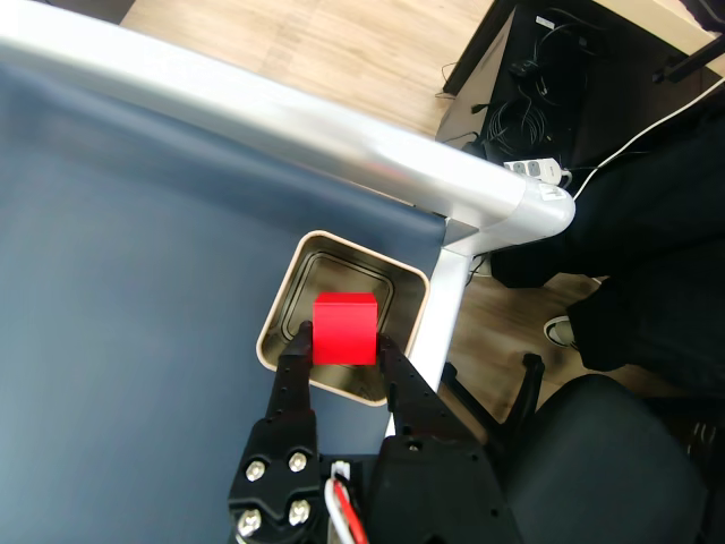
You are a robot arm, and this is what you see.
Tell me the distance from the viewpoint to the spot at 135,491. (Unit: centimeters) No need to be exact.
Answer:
~20 centimetres.
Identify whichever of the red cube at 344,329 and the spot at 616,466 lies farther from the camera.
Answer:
The spot at 616,466.
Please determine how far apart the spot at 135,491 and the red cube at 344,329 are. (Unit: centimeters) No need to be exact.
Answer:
~21 centimetres.
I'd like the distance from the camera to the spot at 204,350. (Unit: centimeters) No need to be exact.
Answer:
~23 centimetres.
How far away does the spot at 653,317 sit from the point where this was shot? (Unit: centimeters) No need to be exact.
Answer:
~47 centimetres.
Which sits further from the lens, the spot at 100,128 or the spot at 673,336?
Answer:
The spot at 673,336.
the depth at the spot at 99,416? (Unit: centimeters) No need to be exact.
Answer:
~21 centimetres.
